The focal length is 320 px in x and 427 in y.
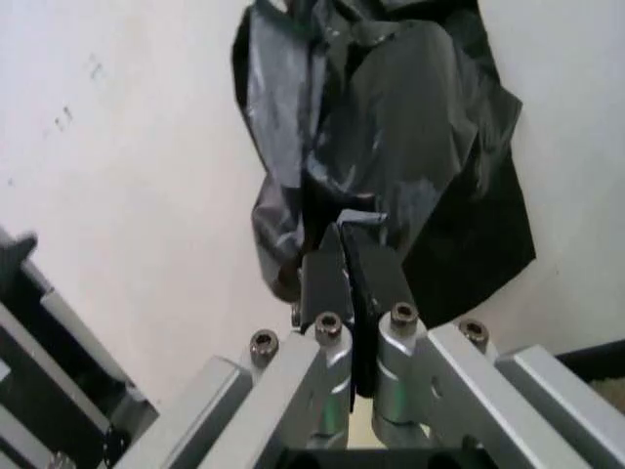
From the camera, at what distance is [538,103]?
0.319 meters

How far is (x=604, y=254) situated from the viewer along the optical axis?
35.2cm

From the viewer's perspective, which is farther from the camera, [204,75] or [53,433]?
[53,433]

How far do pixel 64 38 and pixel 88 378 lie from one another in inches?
44.89

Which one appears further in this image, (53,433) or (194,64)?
(53,433)

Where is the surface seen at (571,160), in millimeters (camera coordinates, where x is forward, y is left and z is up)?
(328, -272, 60)

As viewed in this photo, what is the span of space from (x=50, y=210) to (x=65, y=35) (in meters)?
0.284

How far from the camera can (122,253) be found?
59.6cm

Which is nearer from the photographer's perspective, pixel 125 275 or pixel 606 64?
pixel 606 64

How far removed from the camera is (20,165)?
0.581m

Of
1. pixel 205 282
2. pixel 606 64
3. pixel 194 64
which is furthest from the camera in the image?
pixel 205 282

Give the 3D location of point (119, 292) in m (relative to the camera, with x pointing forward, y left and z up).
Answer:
(0.647, 0.389, -0.085)

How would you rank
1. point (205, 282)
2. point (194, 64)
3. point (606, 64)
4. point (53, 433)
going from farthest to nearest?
point (53, 433), point (205, 282), point (194, 64), point (606, 64)

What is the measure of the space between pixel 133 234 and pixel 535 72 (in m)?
0.609

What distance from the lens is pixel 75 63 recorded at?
1.516 ft

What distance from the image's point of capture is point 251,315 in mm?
558

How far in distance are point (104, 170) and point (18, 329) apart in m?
0.801

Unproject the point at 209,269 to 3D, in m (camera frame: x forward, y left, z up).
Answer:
(0.545, 0.172, -0.041)

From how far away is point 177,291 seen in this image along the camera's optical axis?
1.943 feet

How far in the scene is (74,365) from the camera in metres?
1.207

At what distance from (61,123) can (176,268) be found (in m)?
0.251

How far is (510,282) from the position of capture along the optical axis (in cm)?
39.8

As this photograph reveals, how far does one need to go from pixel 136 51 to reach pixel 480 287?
502 mm
